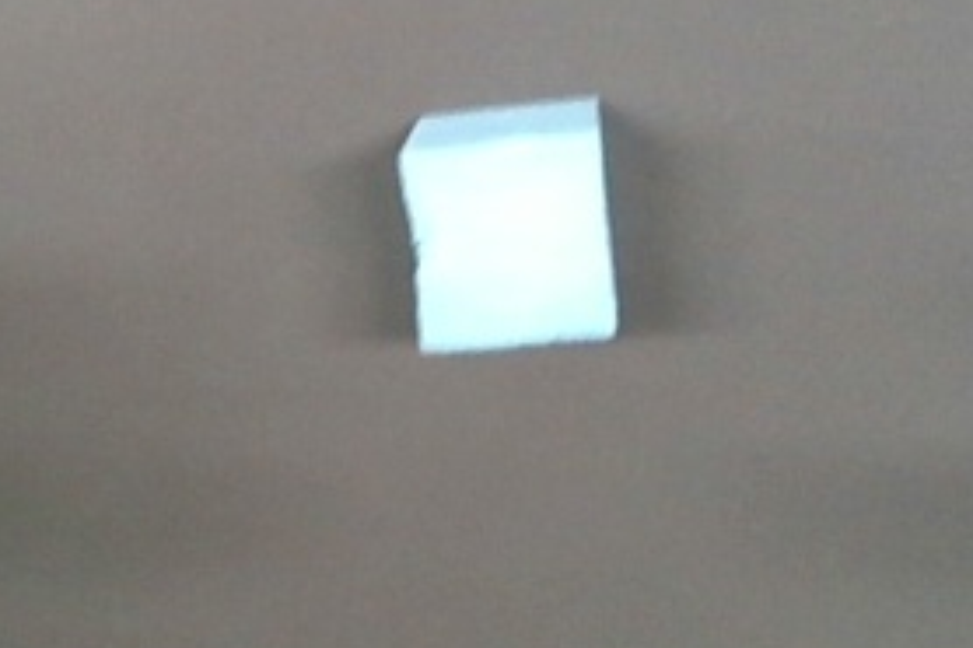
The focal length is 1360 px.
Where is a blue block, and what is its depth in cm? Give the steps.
Position in the image: (505, 208)
Endpoints: (416, 235), (608, 218)
Size in the image = √((608 − 416)² + (235 − 218)²) = 193 px
True size ≈ 5.5 cm
Distance = focal length × true size / size in the image = 1360 × 5.5 / 193 = 38.8 cm
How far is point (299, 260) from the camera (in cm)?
46.4
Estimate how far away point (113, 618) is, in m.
0.514
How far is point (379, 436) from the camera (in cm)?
47.8
